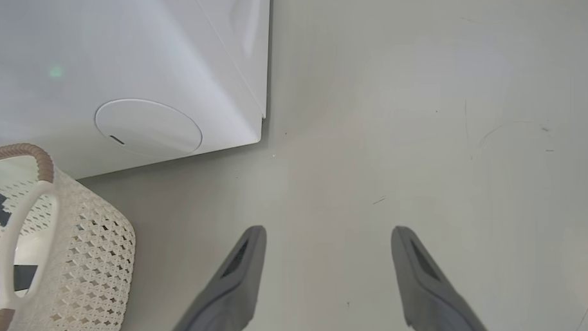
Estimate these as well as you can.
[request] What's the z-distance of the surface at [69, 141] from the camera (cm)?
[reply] 36.8 centimetres
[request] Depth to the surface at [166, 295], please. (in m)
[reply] 0.339 metres
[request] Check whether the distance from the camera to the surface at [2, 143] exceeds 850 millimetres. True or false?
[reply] false
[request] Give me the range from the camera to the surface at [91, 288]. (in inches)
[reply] 12.0 inches
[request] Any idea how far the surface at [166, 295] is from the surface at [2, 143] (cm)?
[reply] 25.2 centimetres
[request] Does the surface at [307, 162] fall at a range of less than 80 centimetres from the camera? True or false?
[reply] true
